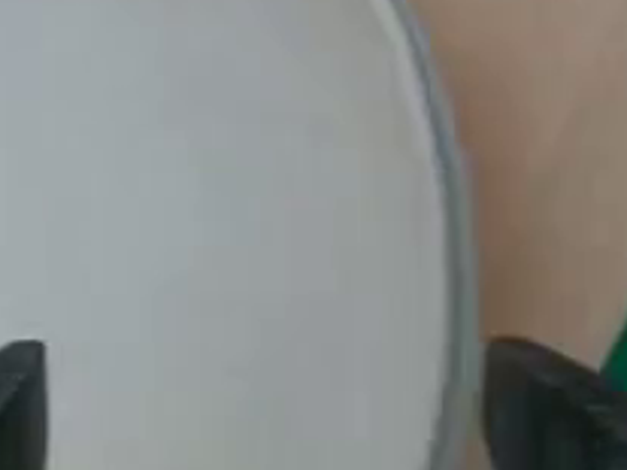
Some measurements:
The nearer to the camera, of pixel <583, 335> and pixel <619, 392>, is pixel <619, 392>.
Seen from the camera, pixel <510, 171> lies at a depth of 189 millimeters.
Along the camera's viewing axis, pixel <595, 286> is 182 millimeters out.
